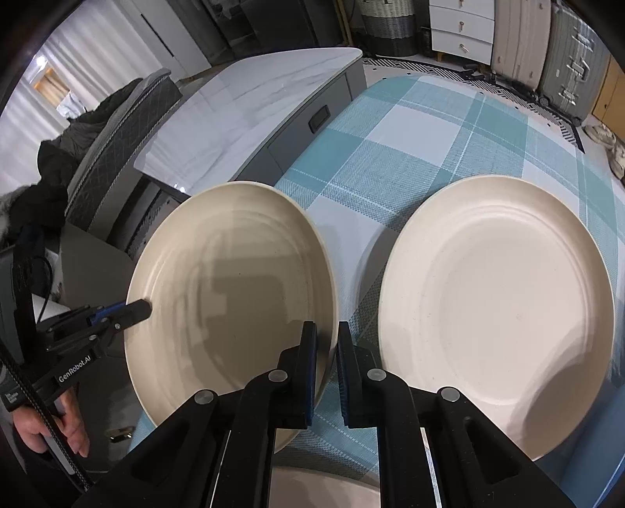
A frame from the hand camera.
Operator: Say the depth of the checked table @ [390, 156]. Use centimeters. No need to be exact.
Robot: about 19 cm
Operator: Find the distance between the surface at [220, 338] and the camera. Use centimeters. No need to be exact.
Robot: about 16 cm
Operator: How far does the surface at [174, 133] lie from the point of view of this shot, in centimeters? No need to be exact.
Robot: about 51 cm
Operator: Please tell me the depth of the surface at [290, 99] as seen from the camera. Use centimeters. No need to be exact.
Robot: about 39 cm
Operator: Depth estimate for the surface at [366, 386], please. Use centimeters. No need to be exact.
Robot: about 7 cm
Operator: Between the surface at [167, 201] and the surface at [190, 269], which is at greater depth?
Robot: the surface at [167, 201]
Operator: What's the range from the camera to the surface at [387, 131], in centimeters? No need to be exact.
Robot: about 20 cm
